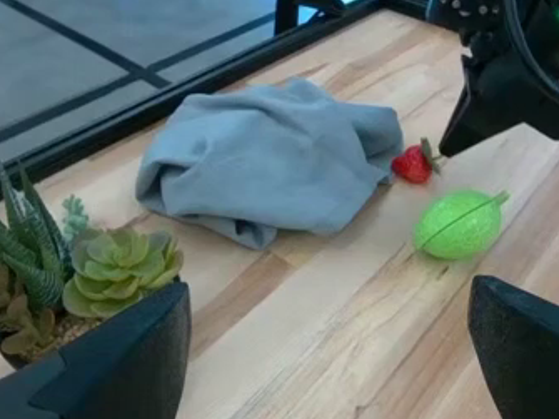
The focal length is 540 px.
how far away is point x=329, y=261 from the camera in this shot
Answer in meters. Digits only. 0.410
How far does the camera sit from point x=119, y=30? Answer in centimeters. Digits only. 266.6
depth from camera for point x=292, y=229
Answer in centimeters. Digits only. 43.4
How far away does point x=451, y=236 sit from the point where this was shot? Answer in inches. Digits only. 15.4
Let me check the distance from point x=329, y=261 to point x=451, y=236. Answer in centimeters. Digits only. 9.1
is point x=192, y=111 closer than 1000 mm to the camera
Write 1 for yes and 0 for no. 1
